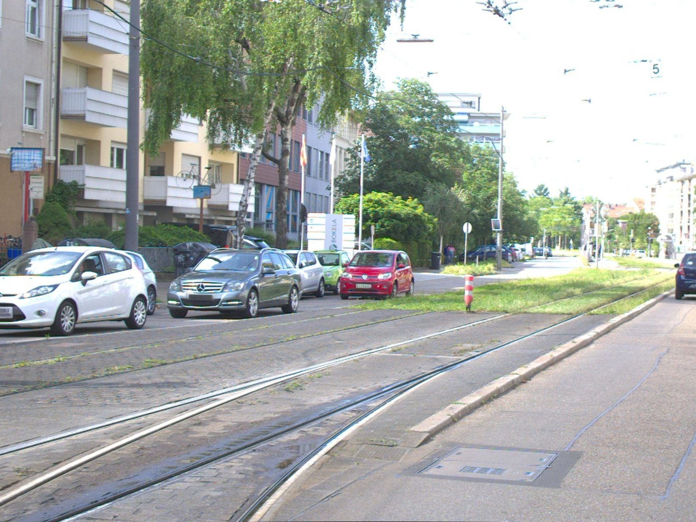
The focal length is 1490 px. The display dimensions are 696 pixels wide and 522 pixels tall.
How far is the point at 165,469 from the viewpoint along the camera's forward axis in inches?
384

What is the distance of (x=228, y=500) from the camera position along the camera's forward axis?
341 inches

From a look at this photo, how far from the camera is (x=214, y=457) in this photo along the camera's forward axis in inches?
412

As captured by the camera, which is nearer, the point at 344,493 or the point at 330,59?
the point at 344,493

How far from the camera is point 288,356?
18.9 metres

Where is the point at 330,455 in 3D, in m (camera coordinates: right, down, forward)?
(-0.12, 1.36, 10.49)

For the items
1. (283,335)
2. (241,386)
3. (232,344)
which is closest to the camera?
(241,386)

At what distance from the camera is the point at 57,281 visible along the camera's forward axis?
77.7 ft

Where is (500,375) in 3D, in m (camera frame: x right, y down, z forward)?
(1.70, 1.27, 16.59)

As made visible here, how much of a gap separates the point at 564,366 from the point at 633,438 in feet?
21.6

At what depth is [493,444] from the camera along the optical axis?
1147 cm

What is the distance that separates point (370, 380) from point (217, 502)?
7560mm

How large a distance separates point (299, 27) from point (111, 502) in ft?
112

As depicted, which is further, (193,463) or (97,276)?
(97,276)

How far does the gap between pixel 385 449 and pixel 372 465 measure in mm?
747

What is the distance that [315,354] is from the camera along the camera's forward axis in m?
19.5

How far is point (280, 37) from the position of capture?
43386 mm

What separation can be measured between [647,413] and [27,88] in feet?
132

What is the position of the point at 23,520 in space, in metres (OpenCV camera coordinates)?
(-1.73, 1.38, 7.99)

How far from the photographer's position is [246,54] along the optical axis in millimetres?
44429

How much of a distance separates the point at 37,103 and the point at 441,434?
138ft

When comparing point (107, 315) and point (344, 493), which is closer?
point (344, 493)

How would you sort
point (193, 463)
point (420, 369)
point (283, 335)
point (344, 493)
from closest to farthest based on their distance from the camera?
point (344, 493) → point (193, 463) → point (420, 369) → point (283, 335)
